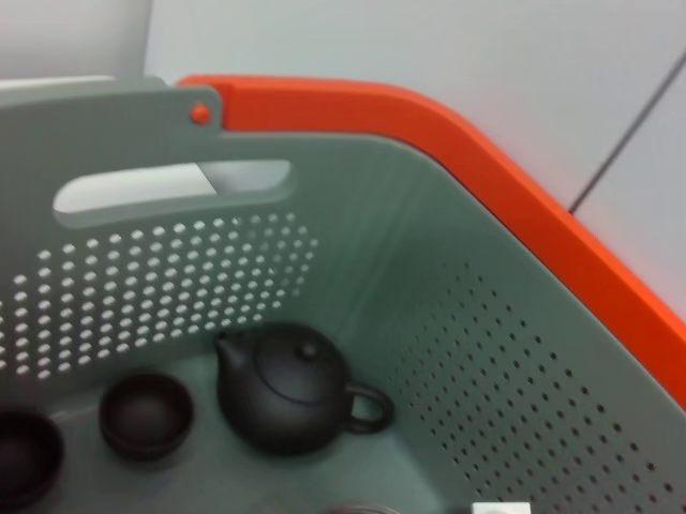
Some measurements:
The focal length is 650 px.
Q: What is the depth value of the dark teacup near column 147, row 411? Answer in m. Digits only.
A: 0.356
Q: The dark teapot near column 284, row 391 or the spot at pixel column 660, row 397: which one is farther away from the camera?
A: dark teapot near column 284, row 391
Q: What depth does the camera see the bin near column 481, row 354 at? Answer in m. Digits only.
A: 0.340
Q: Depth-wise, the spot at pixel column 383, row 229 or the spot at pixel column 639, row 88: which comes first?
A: spot at pixel column 639, row 88
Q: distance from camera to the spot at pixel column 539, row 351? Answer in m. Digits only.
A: 0.311
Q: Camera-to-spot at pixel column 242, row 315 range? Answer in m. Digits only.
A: 0.386
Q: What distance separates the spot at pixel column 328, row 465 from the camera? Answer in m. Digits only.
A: 0.378
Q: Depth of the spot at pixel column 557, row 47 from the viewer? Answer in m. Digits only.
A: 0.299
